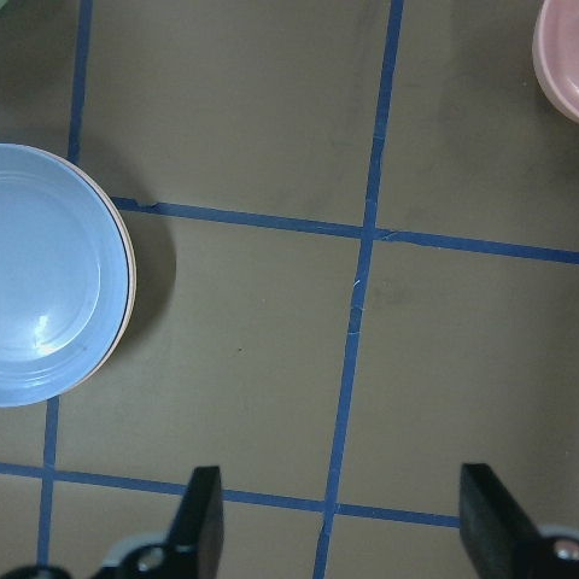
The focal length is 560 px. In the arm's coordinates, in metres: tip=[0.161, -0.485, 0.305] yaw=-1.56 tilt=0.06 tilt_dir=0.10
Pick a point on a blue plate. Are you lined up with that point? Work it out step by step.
Blue plate: at (21, 278)
Going straight down, the gripper lands at: (315, 339)
Offset right in the picture ≈ -0.240 m
Offset up in the picture ≈ 0.057 m
Picture right, in the arm's axes = (cos(yaw), sin(yaw)) = (cos(-1.56), sin(-1.56)) = (0.011, -1.000)
Picture up, in the arm's axes = (-sin(yaw), cos(yaw)) = (1.000, 0.011)
Move = offset right × picture right + offset up × picture up = -0.240 × (0.011, -1.000) + 0.057 × (1.000, 0.011) = (0.054, 0.241) m
Goal = tip + move = (0.161, -0.485) + (0.054, 0.241) = (0.215, -0.244) m
Length of the move = √(0.054² + 0.241²) = 0.247 m
Lined up (within 0.02 m)? 0.247 ≥ 0.02, so no
